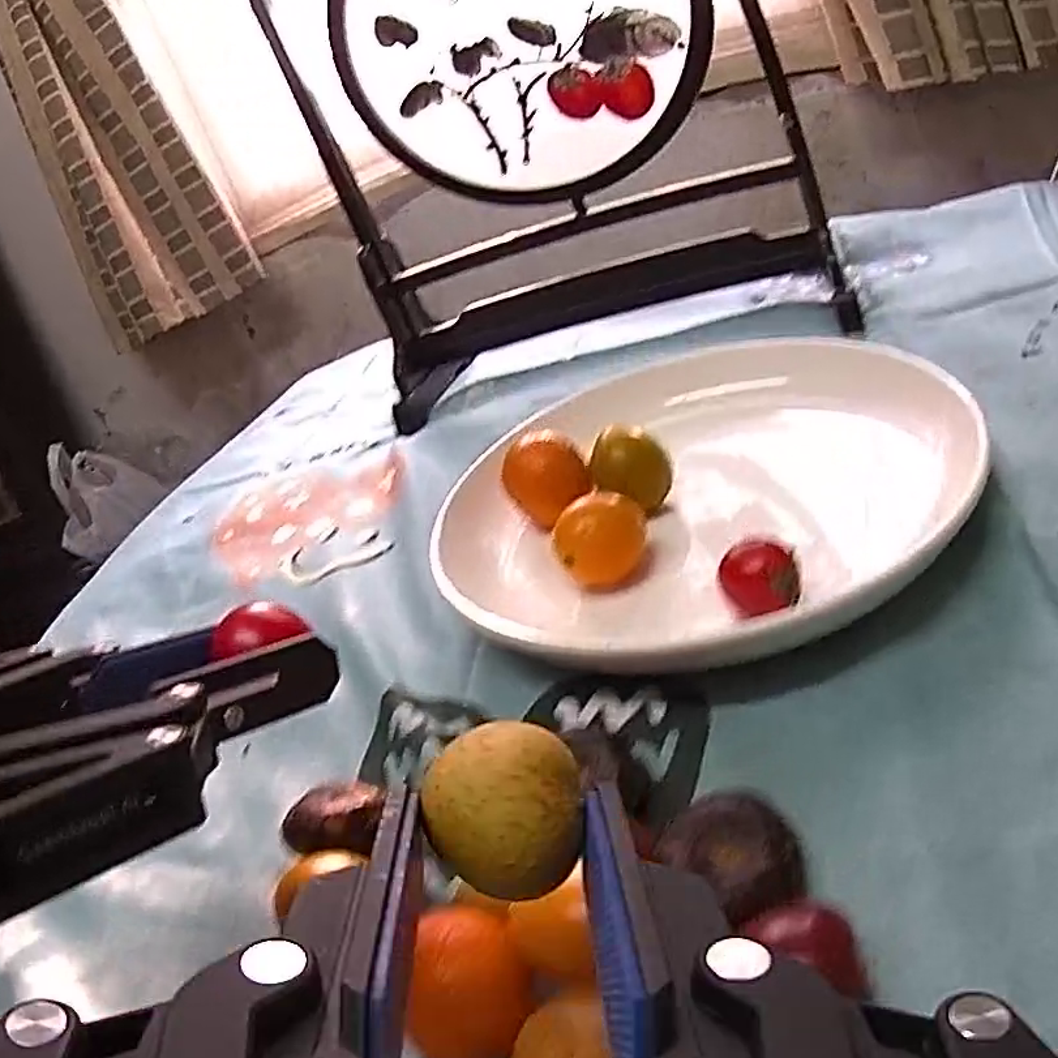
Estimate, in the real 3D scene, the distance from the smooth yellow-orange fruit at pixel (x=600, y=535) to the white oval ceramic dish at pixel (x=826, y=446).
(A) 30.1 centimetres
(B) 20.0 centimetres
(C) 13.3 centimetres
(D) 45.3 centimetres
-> C
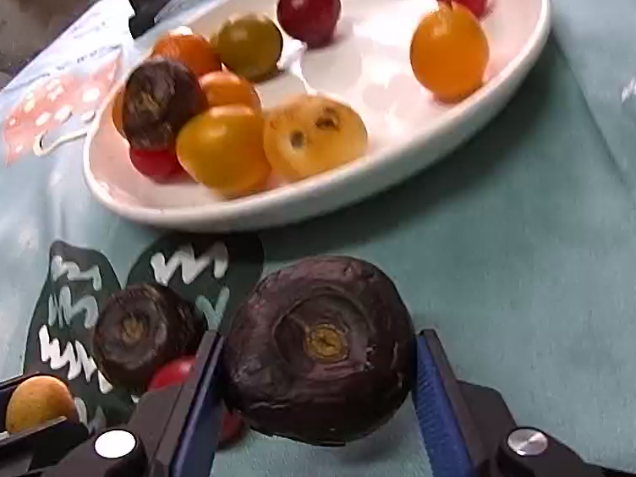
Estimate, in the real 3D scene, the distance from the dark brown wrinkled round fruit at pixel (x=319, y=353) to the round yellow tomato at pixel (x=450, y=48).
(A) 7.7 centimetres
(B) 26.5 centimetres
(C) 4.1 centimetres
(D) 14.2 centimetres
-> D
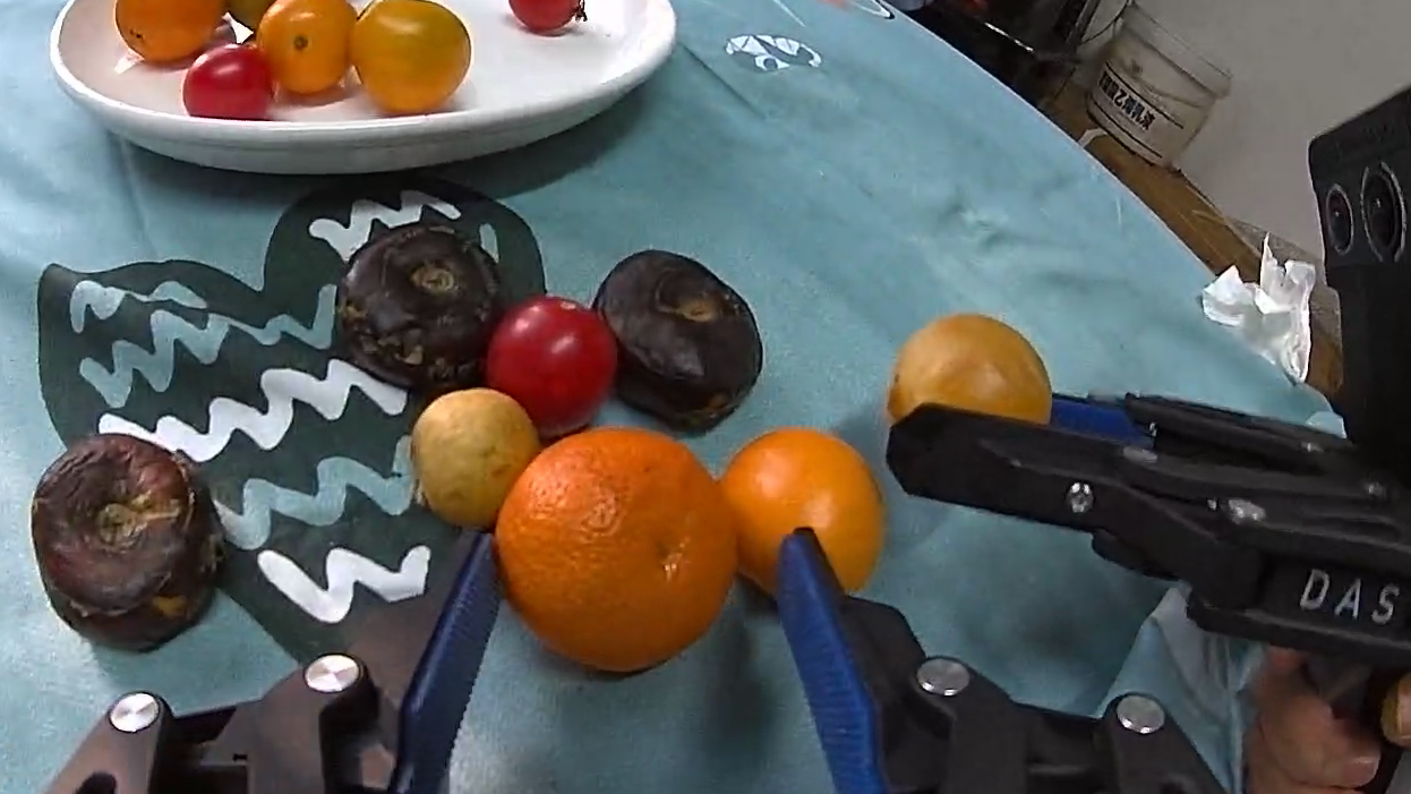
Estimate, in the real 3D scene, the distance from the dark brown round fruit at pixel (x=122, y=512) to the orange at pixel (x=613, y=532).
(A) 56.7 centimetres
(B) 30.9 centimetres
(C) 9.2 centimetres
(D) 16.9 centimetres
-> C
